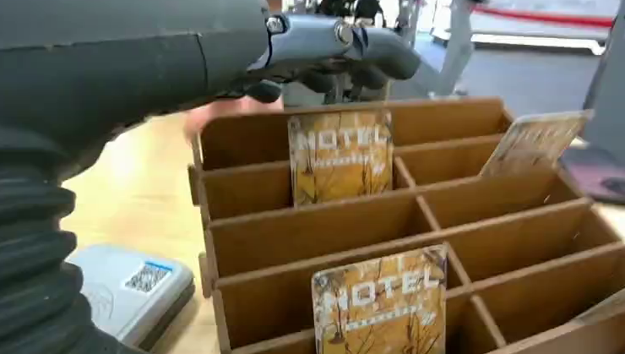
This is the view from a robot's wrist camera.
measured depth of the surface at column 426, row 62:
347 cm.
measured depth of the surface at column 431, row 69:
325 cm.
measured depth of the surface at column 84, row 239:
30 cm.
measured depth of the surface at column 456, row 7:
228 cm.
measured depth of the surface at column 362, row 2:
163 cm.
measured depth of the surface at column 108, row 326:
20 cm.
